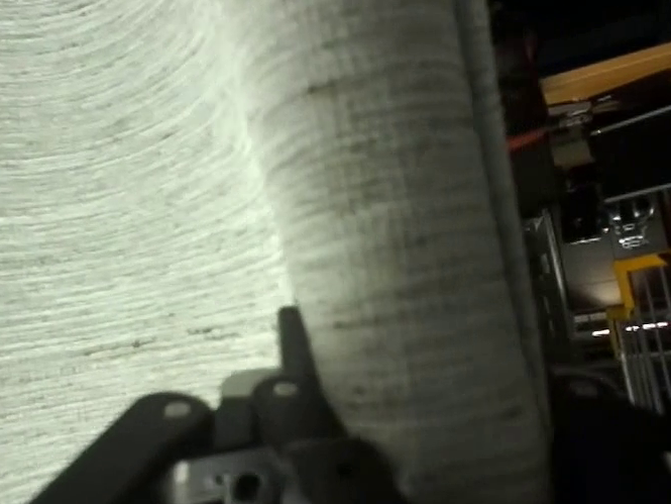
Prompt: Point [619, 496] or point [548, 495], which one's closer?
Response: point [619, 496]

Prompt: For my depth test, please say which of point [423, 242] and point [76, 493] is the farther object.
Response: point [423, 242]

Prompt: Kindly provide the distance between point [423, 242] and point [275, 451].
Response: approx. 0.040 m

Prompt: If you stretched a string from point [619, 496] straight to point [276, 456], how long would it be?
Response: approx. 0.045 m

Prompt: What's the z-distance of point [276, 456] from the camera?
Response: approx. 0.106 m

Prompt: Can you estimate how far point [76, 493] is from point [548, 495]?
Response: approx. 0.073 m

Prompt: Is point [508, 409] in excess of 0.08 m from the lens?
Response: yes

